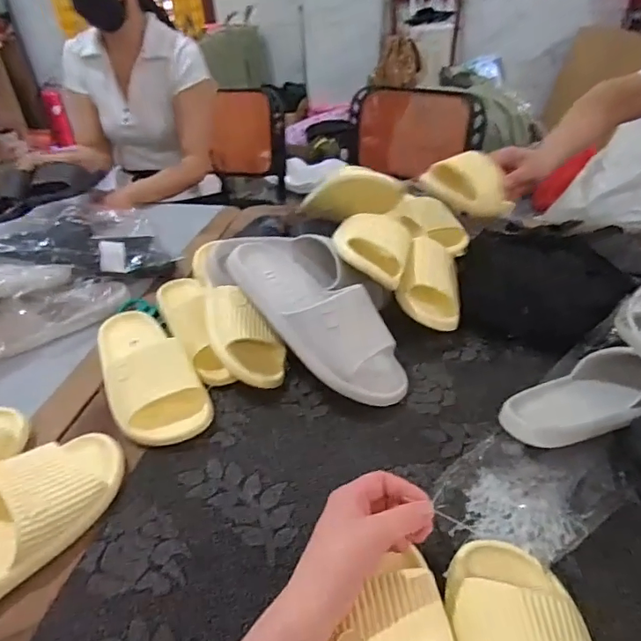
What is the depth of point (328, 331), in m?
0.595
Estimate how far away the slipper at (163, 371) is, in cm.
62.7
